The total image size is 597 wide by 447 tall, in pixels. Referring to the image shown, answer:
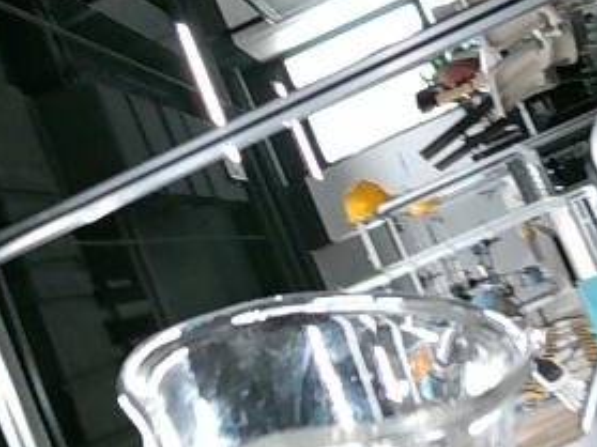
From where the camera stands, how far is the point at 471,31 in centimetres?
125.7

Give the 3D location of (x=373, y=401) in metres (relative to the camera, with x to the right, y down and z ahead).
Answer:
(0.014, 0.031, 0.149)

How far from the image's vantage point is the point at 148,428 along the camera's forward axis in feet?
0.403

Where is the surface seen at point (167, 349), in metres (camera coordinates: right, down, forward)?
(-0.021, 0.020, 0.142)

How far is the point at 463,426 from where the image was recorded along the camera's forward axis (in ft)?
0.369

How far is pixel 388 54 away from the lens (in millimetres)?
1291

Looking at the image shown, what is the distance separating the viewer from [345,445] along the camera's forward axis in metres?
0.111

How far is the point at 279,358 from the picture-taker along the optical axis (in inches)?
5.89

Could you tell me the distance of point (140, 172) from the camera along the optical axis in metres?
1.378

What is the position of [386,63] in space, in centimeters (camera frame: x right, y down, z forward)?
(13.9, -25.3, 128.9)

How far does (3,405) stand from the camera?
1.434 metres

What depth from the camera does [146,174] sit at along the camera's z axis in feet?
4.504
